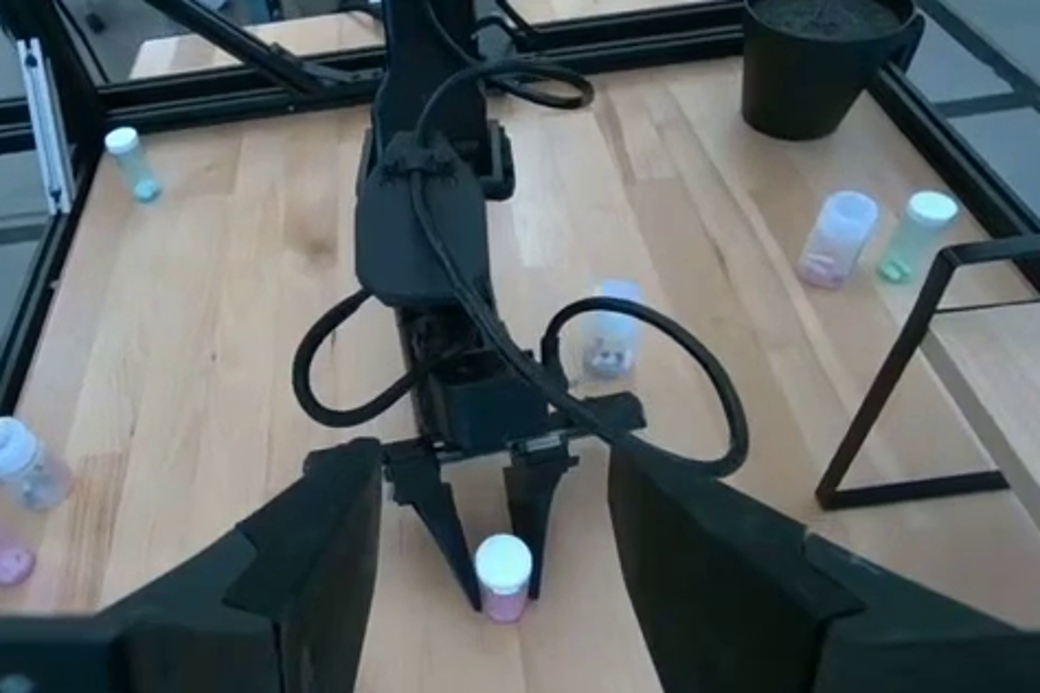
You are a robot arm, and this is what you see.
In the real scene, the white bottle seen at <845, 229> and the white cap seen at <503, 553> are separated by 31.5 cm, point to point.
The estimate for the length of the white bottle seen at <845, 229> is 6.6 cm.
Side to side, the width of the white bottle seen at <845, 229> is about 3.4 cm.
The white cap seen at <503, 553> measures 2.8 cm across.
